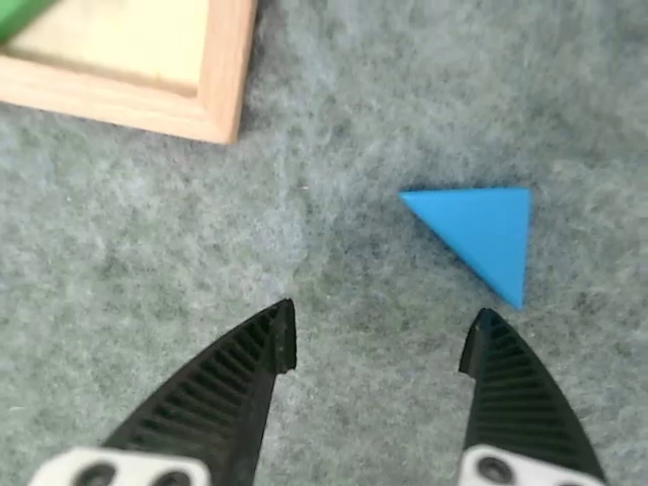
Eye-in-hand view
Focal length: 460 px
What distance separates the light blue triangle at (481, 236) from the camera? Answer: approximately 0.124 meters
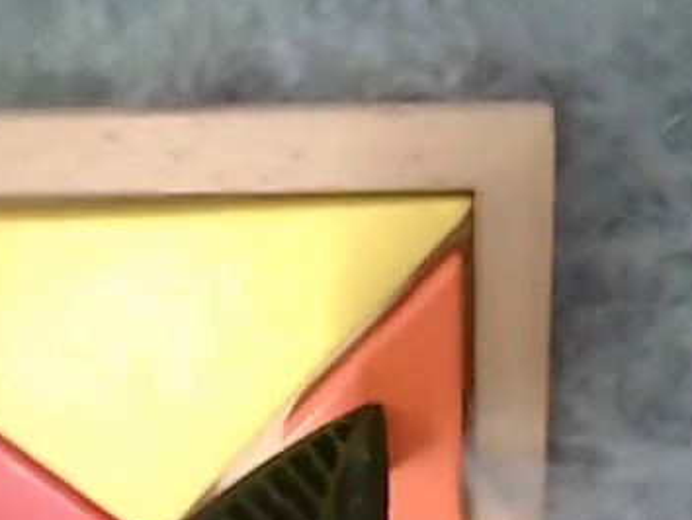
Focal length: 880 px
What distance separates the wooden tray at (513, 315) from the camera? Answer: approximately 0.115 meters
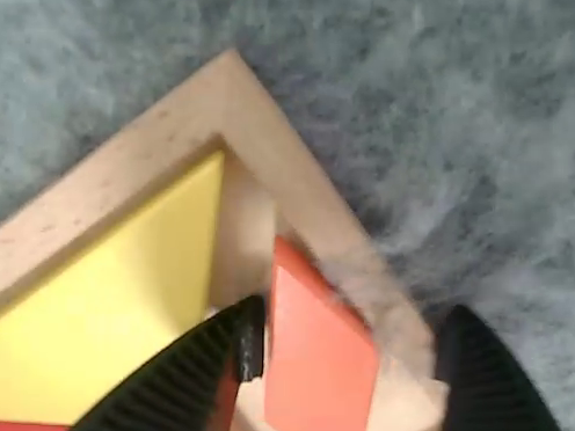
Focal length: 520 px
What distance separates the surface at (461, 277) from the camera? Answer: approximately 0.117 meters
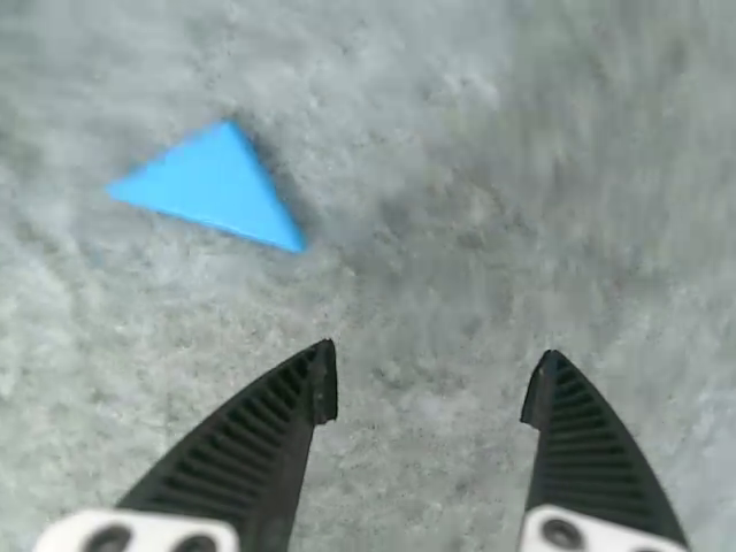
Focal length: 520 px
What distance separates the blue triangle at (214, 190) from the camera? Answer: approximately 0.124 meters
